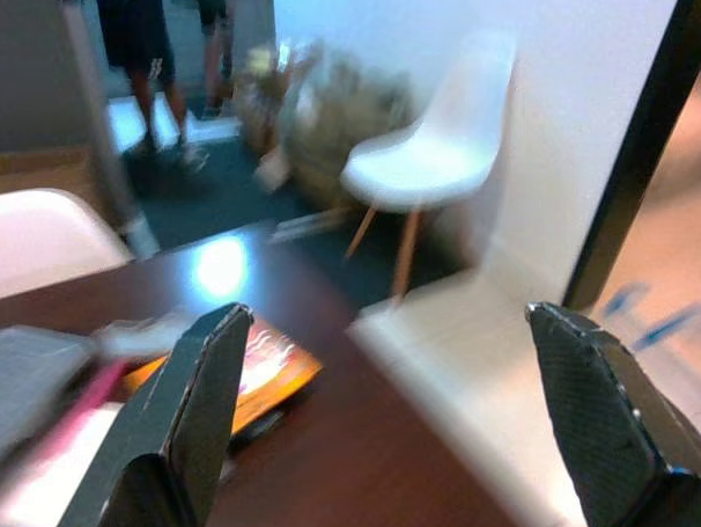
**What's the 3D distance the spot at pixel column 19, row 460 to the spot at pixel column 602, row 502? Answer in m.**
0.392

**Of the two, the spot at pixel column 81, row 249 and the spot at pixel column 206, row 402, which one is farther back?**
spot at pixel column 81, row 249

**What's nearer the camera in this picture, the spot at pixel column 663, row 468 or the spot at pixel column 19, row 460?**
spot at pixel column 663, row 468

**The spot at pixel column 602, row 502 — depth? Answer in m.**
0.078

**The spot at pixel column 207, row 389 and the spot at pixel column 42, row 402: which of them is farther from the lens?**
spot at pixel column 42, row 402

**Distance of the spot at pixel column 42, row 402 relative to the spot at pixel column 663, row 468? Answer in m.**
0.406

